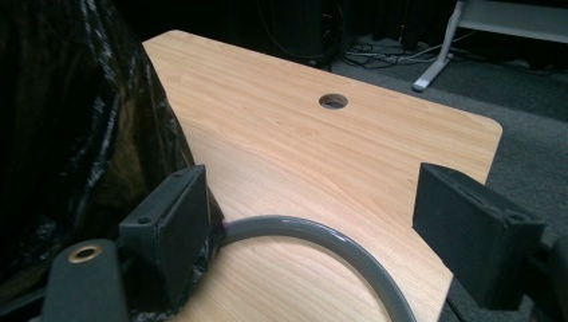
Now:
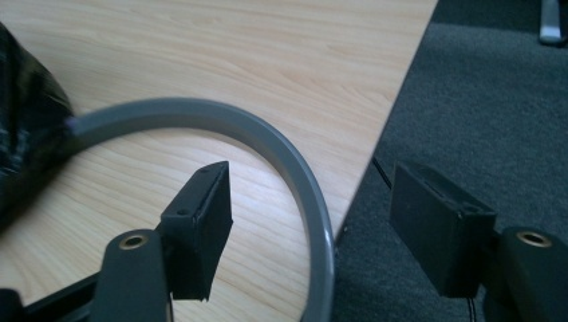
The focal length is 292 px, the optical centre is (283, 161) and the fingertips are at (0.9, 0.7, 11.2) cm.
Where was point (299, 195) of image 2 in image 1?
[395, 317]
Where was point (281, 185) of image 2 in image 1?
[382, 308]
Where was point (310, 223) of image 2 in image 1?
out of view
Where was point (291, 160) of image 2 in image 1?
[386, 284]
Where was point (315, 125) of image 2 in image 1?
[403, 257]
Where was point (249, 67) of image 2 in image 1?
[346, 189]
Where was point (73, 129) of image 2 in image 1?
[227, 231]
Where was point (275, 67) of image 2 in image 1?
[367, 193]
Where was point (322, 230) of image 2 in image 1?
out of view
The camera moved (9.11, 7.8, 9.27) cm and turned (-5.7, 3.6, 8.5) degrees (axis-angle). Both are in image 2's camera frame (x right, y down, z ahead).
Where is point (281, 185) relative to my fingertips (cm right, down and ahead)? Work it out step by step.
Same point in image 1: (382, 308)
Lens distortion: small
Without the rotation = (382, 308) rotated by (5.7, -3.6, -8.5) degrees = (376, 257)
Disparity in x = 376 - 281 = 95 px
Pixels from centre = 376 - 283 = 93 px
Depth = (focal length × move right - pixels from centre × move ahead) / disparity = (292 × 9.11 - 93 × 9.27) / 95 = (2660.12 - 862.11) / 95 = 1798.01 / 95 = 18.9 cm
Right of the camera = (x - centre x) × depth / focal length = (281 - 283) × 18.9 / 292 = -0.1 cm
Down from the camera = (y - centre y) × depth / focal length = (185 - 161) × 18.9 / 292 = 1.6 cm
Offset = (right, down, depth) - fingertips = (-0.1, 1.6, 18.9) - (0.9, 0.7, 11.2) = (-1.0, 0.9, 7.7) cm
Is that point where the fingertips would close? no
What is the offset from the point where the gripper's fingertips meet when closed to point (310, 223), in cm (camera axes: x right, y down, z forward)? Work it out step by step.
Same point in image 1: out of view, so can't triangulate
Estimated depth ≈ 16.3 cm
Right of the camera = (x - centre x) × depth / focal length = (310 - 283) × 16.3 / 292 = 1.5 cm
Down from the camera = (y - centre y) × depth / focal length = (223 - 161) × 16.3 / 292 = 3.5 cm
Offset = (right, down, depth) - fingertips = (1.5, 3.5, 16.3) - (0.9, 0.7, 11.2) = (0.6, 2.8, 5.1) cm
Is that point where the fingertips would close? no
